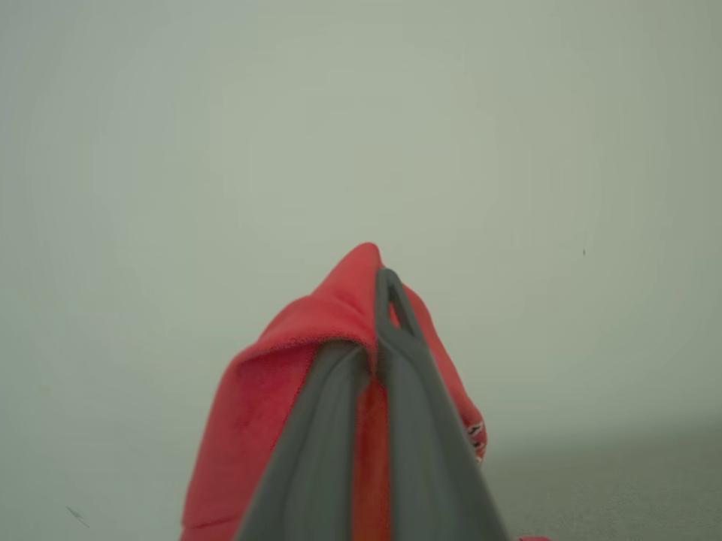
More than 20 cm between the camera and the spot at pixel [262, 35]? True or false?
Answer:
true
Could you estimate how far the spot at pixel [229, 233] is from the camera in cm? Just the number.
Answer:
48.9
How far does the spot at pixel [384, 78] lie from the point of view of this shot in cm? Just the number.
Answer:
42.0
